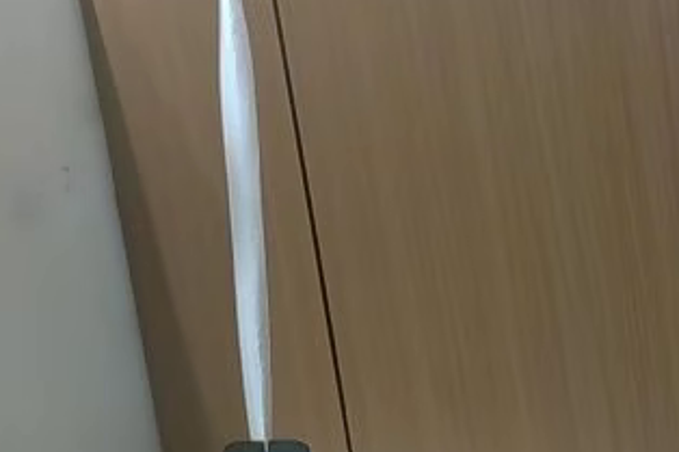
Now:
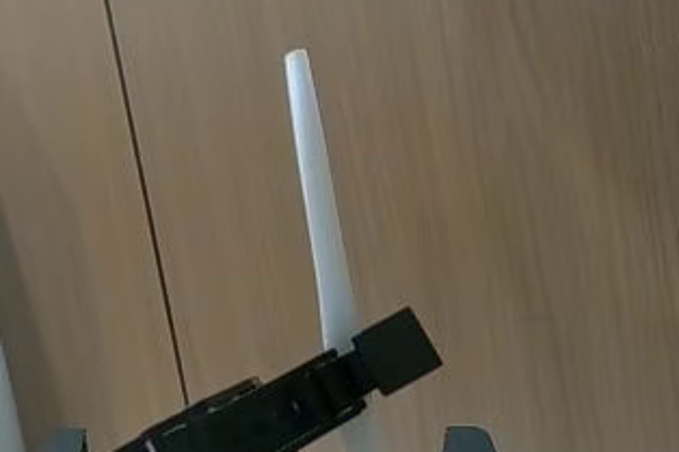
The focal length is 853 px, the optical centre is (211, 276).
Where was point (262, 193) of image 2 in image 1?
[445, 227]
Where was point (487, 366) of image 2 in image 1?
out of view
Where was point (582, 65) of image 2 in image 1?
out of view
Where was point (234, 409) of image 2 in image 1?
moved
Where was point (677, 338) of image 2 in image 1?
out of view
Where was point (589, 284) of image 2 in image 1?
out of view
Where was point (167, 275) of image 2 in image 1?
[333, 305]
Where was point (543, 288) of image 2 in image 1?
out of view
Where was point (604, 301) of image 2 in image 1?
out of view
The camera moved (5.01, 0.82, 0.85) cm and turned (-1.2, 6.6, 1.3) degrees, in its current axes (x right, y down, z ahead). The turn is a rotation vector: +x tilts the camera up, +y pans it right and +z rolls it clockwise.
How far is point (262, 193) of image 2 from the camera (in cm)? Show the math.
Match in image 1: (445, 227)
Lens distortion: small
Corrected for the turn = (445, 227) rotated by (1.2, -6.6, -1.3) degrees = (341, 206)
Shift in x = 341 - 262 = 79 px
Pixels from centre = 341 - 211 = 130 px
Depth = (focal length * move right - pixels from centre * move ahead) / shift = (853 * 5.01 - 130 * 0.85) / 79 = (4273.53 - 110.5) / 79 = 4163.03 / 79 = 52.7 cm
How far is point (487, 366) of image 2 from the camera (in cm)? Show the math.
Match in image 1: out of view, so can't triangulate
Estimated depth ≈ 42.2 cm
